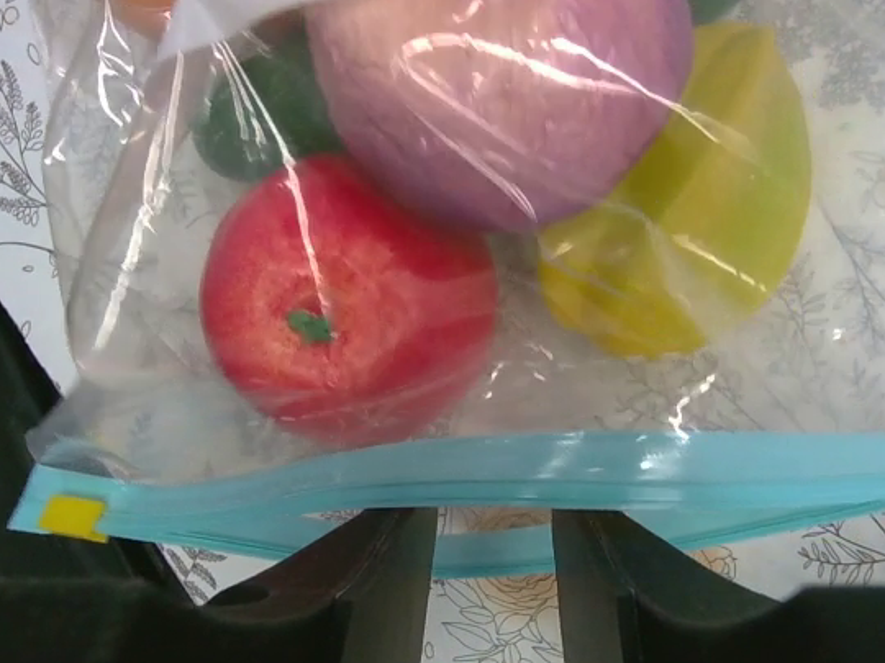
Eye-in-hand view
Going by the photo, to move the purple fruit located at 499,76 to where the red apple is, would you go right or left?
1. right
2. left
2
In terms of width, is the red apple larger than 3.5 centimeters?
1. No
2. Yes
2
In image coordinates, must the purple fruit located at 499,76 move up or down to reach the red apple?
1. up
2. down
2
